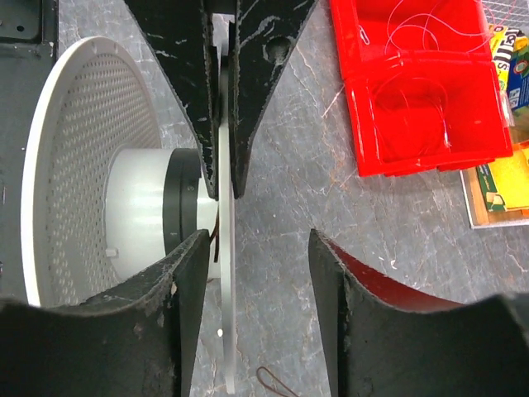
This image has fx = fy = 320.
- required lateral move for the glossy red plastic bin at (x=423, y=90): right
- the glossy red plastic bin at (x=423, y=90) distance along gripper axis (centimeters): 28.7
